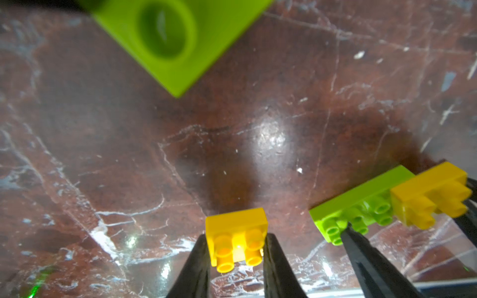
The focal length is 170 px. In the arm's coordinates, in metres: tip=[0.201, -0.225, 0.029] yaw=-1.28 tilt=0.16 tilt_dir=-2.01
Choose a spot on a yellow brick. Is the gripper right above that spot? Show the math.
Yellow brick: at (236, 231)
Where the gripper would land: (238, 244)
Offset right in the image ≈ -0.001 m
Offset up in the image ≈ 0.017 m
Image right, in the arm's axes = (cos(yaw), sin(yaw)) = (cos(-1.28), sin(-1.28)) = (0.287, -0.958)
Image up, in the arm's axes = (-sin(yaw), cos(yaw)) = (0.958, 0.287)
Move = offset right · image right + offset up · image up = -0.001 · (0.287, -0.958) + 0.017 · (0.958, 0.287) = (0.016, 0.006) m
Target = tip + move = (0.201, -0.225) + (0.016, 0.006) = (0.217, -0.219) m
Length of the move = √(0.016² + 0.006²) = 0.017 m
Lined up (within 0.02 m)? 0.017 < 0.02, so yes
